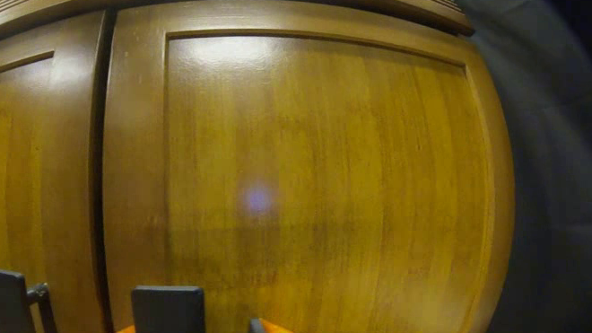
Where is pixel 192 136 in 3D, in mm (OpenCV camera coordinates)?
(-50, -17, 135)

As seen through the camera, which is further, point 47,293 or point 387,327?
point 387,327

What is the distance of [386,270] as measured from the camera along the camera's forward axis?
15.7cm

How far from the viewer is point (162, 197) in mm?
127

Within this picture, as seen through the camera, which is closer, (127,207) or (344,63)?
(127,207)

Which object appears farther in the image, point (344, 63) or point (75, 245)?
point (344, 63)

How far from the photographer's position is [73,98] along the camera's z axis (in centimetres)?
11.9

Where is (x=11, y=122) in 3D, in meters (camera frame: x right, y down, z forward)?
(-0.163, -0.039, 0.107)

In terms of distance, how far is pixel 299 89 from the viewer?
153 mm

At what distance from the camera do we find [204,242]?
131mm

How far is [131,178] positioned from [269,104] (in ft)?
0.271

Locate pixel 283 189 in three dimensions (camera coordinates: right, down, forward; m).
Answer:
(-0.006, 0.013, 0.144)

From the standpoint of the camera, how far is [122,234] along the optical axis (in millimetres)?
119

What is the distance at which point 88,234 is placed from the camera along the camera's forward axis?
0.113m

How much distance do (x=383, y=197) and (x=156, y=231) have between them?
0.124m

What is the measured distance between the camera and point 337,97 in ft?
0.519

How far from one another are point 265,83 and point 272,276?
0.114 metres

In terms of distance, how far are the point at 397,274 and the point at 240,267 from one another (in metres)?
0.097

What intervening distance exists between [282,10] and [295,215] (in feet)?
0.454

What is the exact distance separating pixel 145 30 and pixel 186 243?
0.459 feet

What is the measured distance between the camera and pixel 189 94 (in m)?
0.137
